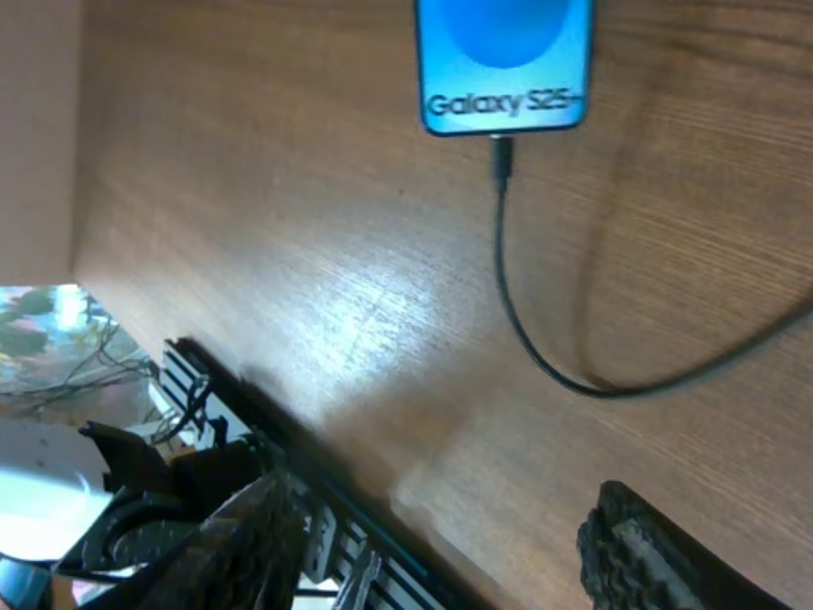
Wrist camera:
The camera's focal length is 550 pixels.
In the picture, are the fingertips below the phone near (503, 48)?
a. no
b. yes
b
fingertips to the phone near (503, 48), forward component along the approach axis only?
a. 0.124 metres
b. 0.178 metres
b
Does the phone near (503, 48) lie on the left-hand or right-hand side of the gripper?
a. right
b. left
a
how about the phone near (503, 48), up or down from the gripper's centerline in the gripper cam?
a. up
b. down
a
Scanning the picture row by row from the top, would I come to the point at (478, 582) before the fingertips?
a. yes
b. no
b
